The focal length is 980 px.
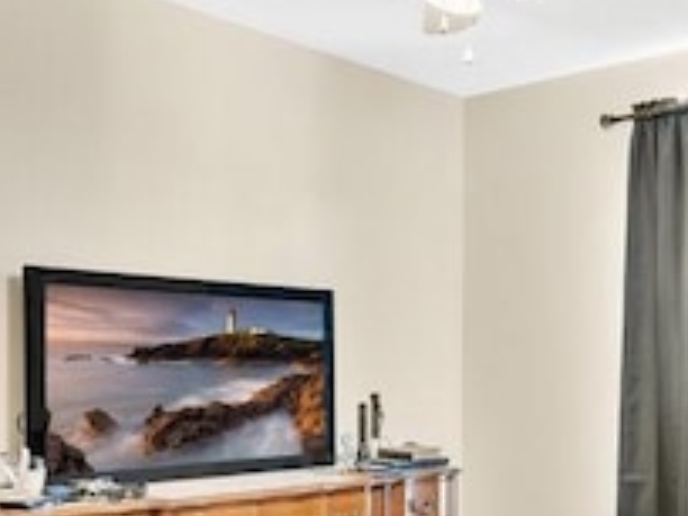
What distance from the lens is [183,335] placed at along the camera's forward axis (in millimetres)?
3683

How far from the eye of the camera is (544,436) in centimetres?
429

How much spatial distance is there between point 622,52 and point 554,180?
64 centimetres

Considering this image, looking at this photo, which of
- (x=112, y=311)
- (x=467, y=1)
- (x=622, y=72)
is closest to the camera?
(x=467, y=1)

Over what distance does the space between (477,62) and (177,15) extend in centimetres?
123

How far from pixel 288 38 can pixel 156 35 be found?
1.85 ft

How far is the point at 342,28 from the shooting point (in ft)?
13.0

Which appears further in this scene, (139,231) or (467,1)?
(139,231)

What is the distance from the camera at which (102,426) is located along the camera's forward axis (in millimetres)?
3450

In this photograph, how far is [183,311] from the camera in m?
3.69

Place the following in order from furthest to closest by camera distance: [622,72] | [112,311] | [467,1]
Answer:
[622,72], [112,311], [467,1]

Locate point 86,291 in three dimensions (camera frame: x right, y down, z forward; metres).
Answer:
(-0.81, 0.13, 3.48)

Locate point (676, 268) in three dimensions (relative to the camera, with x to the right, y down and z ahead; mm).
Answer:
(1345, 33, 3803)

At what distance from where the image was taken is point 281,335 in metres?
3.95

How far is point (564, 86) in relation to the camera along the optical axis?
437 cm

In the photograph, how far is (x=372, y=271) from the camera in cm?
439

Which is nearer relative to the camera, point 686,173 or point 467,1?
point 467,1

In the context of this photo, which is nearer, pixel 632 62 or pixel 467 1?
pixel 467 1

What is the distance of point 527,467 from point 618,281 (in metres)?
0.96

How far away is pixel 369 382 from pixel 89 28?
1.72 meters

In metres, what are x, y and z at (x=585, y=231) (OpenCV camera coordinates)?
(1.07, -0.12, 4.23)

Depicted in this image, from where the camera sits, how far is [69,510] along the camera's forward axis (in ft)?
9.75

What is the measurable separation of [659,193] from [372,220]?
4.14ft
